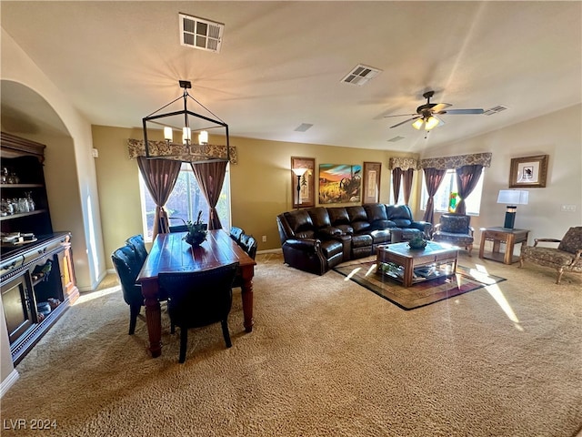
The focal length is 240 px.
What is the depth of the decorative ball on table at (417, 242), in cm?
386.3
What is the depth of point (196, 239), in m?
2.912
